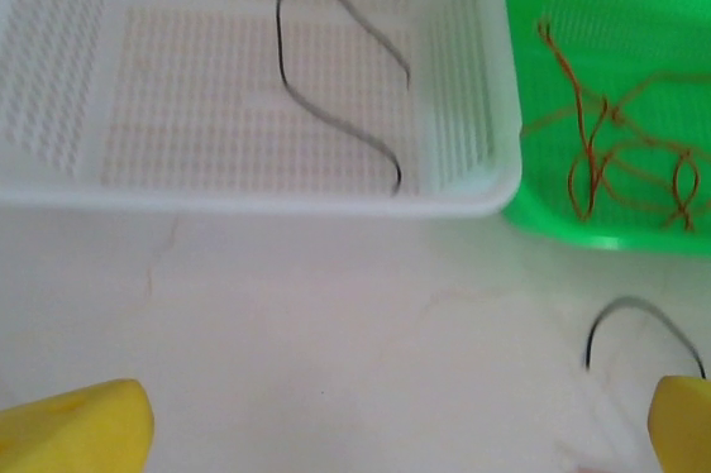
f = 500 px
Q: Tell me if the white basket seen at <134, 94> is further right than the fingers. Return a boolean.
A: False
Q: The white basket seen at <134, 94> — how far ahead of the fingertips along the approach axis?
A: 341 millimeters
